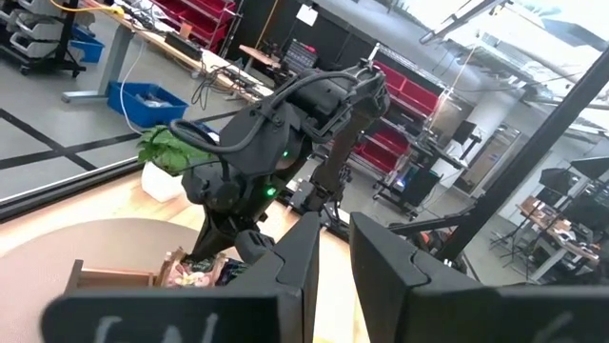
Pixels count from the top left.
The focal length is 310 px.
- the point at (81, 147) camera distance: 2.0m.
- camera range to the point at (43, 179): 1.6m.
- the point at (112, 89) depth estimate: 2.6m.
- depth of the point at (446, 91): 4.3m.
